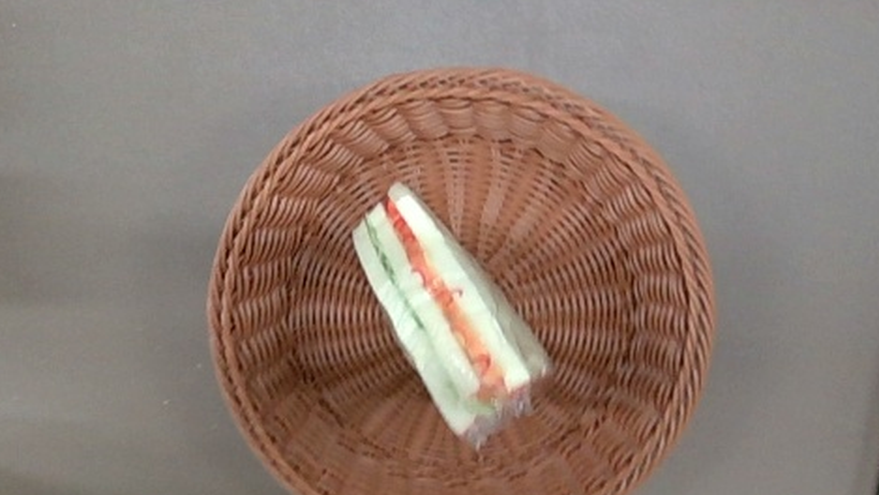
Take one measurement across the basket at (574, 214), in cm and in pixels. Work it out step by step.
Real size ≈ 29.0 cm
Edges: (208, 311), (713, 311)
Apparent size = 713 − 208 = 505 px
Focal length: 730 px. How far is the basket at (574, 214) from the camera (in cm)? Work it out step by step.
Depth = focal length × real size ÷ apparent size = 730 × 29.0 ÷ 505 = 41.9 cm
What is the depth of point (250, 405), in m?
0.435
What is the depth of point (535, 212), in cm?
44.5
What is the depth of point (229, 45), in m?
0.442
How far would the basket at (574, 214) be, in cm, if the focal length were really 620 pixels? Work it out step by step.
Depth = focal length × real size ÷ apparent size = 620 × 29.0 ÷ 505 = 35.6 cm
